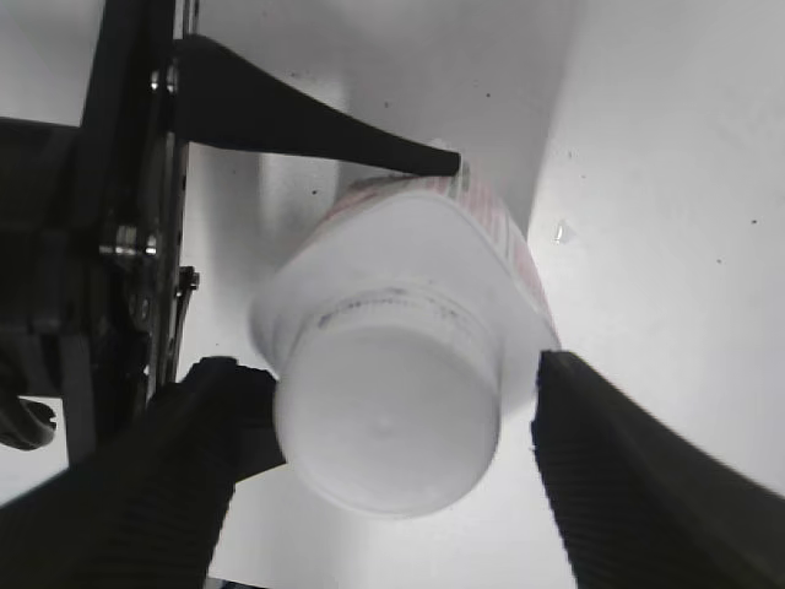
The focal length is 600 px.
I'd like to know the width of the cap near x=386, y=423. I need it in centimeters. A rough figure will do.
4 cm.
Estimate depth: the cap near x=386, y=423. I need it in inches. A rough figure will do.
4 in.
